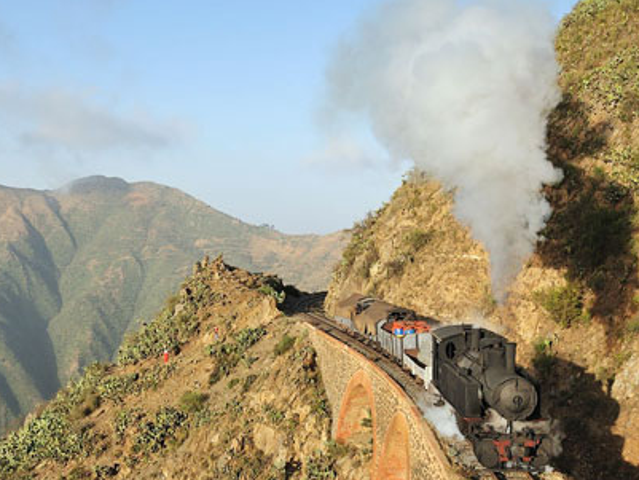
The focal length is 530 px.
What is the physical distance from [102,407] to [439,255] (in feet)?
83.1

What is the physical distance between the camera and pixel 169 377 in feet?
120

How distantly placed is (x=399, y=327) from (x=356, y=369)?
8.50ft

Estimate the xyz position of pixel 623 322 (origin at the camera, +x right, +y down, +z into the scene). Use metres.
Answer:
(11.16, 3.10, 20.49)

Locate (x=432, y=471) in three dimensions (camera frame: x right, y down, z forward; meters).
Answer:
(3.08, 6.41, 14.86)

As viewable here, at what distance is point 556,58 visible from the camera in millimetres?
35199

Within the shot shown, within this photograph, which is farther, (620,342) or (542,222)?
(542,222)

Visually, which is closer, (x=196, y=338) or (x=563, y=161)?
(x=563, y=161)

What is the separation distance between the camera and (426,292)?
3292 cm

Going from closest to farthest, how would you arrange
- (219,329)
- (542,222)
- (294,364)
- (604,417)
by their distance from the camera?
(604,417) → (542,222) → (294,364) → (219,329)

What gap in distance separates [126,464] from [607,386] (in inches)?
1001

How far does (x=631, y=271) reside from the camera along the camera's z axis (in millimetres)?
21380

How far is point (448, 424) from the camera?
53.3ft

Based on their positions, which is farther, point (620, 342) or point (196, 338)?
point (196, 338)

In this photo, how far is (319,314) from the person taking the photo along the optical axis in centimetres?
4033

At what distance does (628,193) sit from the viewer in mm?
23722

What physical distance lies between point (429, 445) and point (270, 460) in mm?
13100

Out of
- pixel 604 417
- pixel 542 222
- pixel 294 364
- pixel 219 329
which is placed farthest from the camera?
pixel 219 329

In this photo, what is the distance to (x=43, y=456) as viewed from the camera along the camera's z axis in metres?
33.3

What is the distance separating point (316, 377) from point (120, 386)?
17632 millimetres

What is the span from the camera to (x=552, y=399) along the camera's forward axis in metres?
21.2

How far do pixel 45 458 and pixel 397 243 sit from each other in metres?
27.7

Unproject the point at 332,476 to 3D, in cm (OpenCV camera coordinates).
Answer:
(48, 1010, 2263)
